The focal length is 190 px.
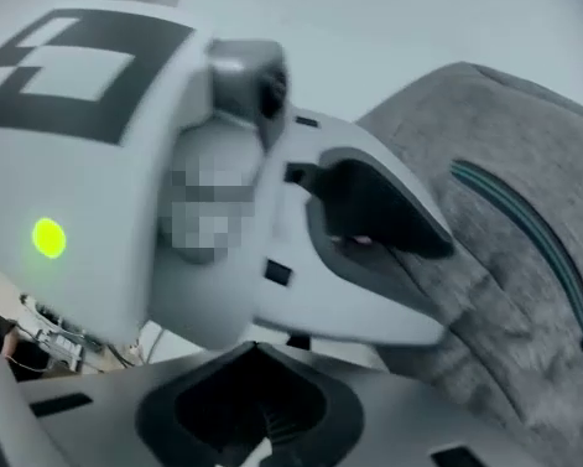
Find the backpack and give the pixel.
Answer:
[525,275]

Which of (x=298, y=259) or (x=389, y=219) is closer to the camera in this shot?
(x=298, y=259)

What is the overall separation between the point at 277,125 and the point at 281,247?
54 mm

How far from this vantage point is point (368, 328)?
7.3 centimetres

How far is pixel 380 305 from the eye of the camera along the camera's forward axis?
0.078 m

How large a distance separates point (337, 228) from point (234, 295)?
0.302 ft

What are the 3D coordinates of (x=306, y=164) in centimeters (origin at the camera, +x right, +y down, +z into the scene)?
(0.8, -3.3, 8.9)

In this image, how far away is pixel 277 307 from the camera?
0.064 m

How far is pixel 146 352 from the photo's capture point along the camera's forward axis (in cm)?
20.7

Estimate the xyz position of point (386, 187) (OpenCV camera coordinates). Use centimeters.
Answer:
(5.8, -2.8, 11.0)

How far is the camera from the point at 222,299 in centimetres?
5.5

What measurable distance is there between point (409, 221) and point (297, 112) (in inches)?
3.74

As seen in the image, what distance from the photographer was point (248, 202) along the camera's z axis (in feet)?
0.217

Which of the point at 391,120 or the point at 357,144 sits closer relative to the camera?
the point at 357,144

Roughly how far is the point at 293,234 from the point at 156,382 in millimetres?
68

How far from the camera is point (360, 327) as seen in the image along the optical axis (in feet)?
0.237

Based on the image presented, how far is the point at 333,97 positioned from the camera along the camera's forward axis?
0.382 meters

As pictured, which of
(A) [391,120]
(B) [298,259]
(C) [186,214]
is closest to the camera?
(C) [186,214]
